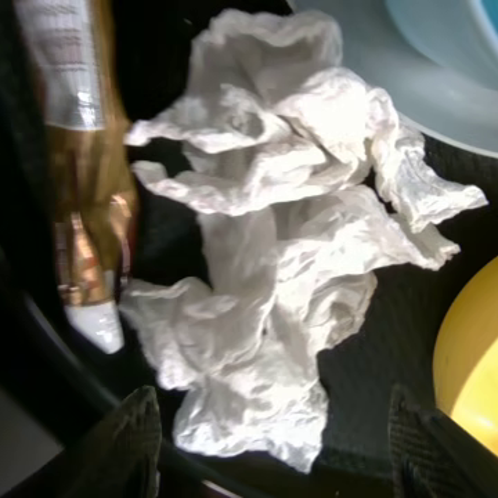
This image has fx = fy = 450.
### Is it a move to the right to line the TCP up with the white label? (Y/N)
N

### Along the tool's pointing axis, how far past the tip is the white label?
0.045 metres

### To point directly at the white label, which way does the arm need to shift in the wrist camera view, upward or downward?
up

